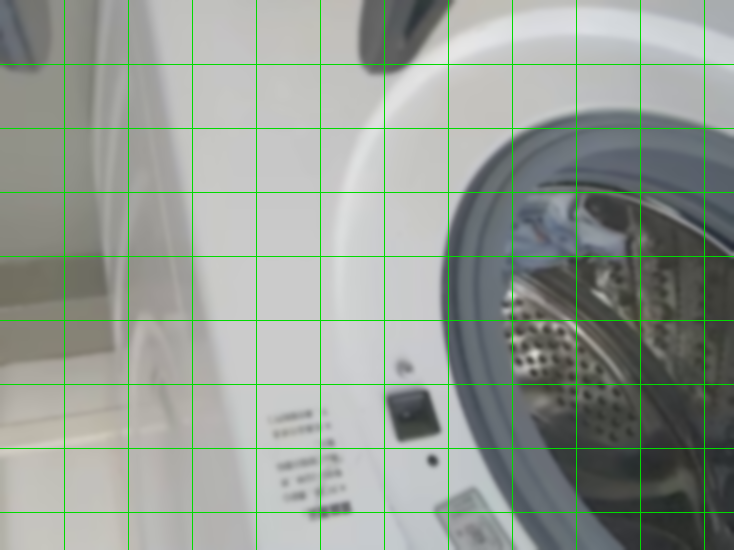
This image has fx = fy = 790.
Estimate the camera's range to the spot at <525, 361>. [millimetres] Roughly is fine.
804

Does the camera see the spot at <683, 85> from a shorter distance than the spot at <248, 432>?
no

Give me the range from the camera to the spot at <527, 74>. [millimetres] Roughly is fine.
529

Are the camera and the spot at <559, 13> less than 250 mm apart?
no

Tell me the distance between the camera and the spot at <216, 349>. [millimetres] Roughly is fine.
361

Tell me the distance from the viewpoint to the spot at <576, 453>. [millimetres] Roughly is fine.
773

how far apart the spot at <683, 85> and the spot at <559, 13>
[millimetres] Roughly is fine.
102

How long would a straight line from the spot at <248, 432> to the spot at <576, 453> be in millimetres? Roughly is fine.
495

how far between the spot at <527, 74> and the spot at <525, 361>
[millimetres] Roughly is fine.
350

